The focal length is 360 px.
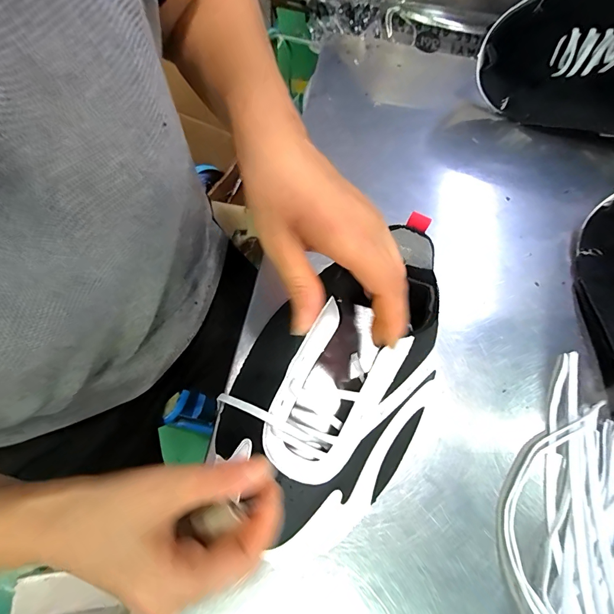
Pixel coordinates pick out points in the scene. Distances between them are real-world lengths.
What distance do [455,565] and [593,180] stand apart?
459mm

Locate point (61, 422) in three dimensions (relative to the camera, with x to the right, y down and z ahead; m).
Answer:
(-0.246, 0.115, 0.355)

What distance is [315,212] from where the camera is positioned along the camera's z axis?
0.650 ft

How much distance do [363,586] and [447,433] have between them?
13.1 cm

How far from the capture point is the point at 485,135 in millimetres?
451

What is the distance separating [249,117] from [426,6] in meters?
0.467

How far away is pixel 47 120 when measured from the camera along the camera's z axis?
149 millimetres

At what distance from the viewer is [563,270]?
14.69 inches

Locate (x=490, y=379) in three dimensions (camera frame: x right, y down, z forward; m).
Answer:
(0.168, 0.066, 0.326)

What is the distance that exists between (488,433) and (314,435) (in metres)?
0.160

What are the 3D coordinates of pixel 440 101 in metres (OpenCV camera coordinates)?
(0.176, -0.271, 0.469)

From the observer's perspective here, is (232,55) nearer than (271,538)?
No

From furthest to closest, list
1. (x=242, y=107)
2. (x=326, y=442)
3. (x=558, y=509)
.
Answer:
(x=558, y=509) > (x=326, y=442) > (x=242, y=107)

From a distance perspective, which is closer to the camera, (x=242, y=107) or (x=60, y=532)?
(x=60, y=532)

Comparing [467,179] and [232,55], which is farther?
[467,179]

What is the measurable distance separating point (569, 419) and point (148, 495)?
1.114 feet

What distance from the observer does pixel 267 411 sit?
0.260 meters

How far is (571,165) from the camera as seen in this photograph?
0.447m

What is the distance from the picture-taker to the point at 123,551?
169mm

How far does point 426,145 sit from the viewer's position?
1.422 feet

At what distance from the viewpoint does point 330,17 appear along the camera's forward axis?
51.9 centimetres

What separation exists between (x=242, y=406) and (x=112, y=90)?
213mm

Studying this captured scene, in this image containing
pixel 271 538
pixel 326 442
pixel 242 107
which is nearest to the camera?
pixel 271 538
